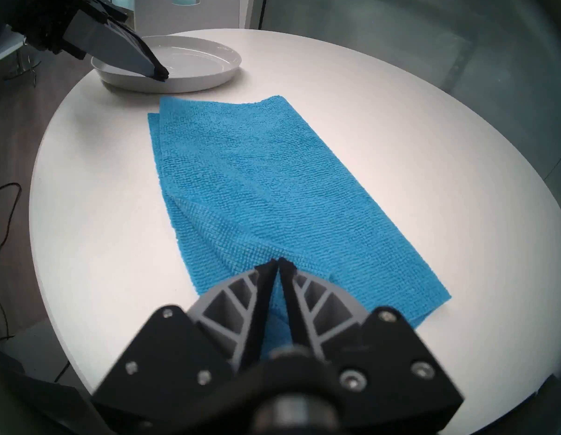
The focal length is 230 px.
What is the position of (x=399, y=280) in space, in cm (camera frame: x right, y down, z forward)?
(7.1, 3.8, 13.1)

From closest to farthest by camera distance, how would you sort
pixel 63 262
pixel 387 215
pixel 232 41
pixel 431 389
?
pixel 431 389, pixel 63 262, pixel 387 215, pixel 232 41

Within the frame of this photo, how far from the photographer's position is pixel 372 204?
0.549 ft

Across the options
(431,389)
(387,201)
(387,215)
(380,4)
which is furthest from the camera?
(380,4)

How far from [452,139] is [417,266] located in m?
0.30

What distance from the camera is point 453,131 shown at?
35.6cm

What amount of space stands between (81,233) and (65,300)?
0.04 metres

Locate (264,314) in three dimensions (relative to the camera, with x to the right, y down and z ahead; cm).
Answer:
(-0.6, 3.9, 9.0)

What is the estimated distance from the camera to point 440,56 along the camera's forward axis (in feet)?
2.07

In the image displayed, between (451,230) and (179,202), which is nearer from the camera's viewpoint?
(179,202)

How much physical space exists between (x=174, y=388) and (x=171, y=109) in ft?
0.71

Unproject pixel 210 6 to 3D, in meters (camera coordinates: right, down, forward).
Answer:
(-0.274, -0.826, 0.728)

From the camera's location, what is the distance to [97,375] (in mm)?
73

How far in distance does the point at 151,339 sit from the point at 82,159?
15.1 cm

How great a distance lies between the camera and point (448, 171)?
0.25m

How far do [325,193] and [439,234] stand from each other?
3.96 inches

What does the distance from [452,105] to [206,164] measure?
0.64 metres

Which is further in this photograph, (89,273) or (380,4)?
(380,4)

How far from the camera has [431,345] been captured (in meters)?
0.11

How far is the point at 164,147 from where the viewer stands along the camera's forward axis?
16.2 centimetres

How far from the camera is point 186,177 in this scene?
0.487 feet

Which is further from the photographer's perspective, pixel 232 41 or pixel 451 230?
pixel 232 41

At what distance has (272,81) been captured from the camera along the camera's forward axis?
11.50 inches
